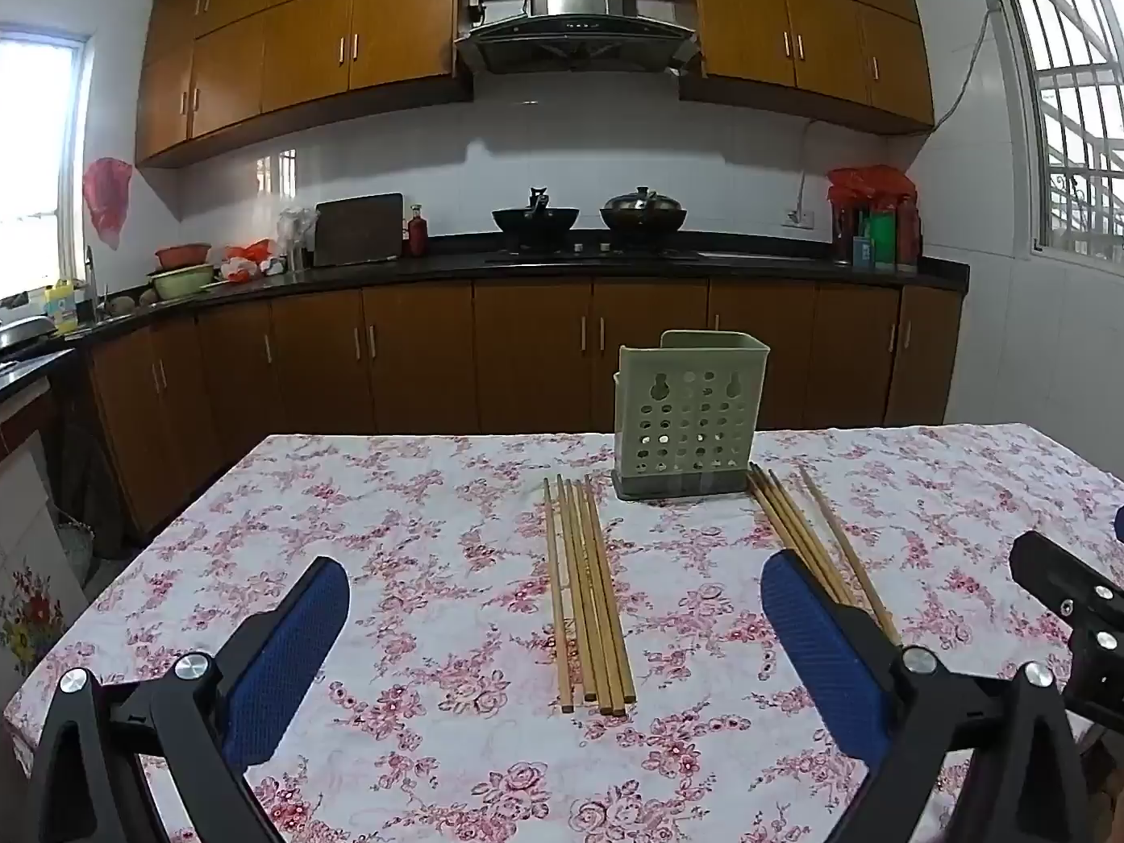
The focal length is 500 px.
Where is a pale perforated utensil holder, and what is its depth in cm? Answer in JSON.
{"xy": [688, 396], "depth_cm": 42.0}
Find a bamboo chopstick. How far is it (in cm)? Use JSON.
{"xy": [555, 577], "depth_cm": 35.0}
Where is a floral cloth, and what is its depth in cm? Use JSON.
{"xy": [429, 781], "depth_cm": 19.1}
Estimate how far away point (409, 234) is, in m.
1.950
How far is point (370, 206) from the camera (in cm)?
192.6
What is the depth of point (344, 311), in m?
1.556
